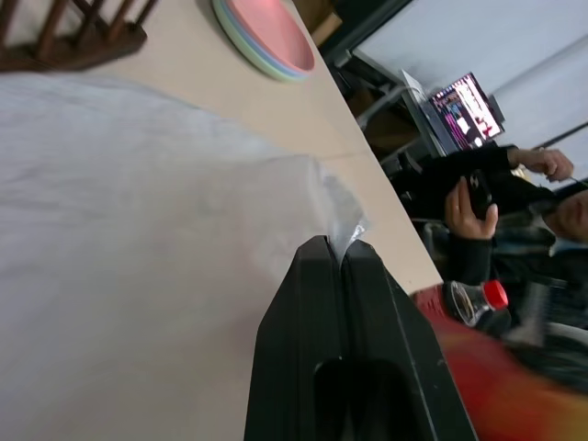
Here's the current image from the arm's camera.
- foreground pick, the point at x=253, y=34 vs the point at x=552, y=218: the point at x=253, y=34
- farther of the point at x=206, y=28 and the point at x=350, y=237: the point at x=206, y=28
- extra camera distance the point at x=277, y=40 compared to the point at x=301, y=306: 0.48 m
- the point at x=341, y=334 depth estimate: 0.06 m
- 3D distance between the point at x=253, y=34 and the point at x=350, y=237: 0.44 m
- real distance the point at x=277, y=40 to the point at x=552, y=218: 0.84 m
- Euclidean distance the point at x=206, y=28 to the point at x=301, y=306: 0.48 m
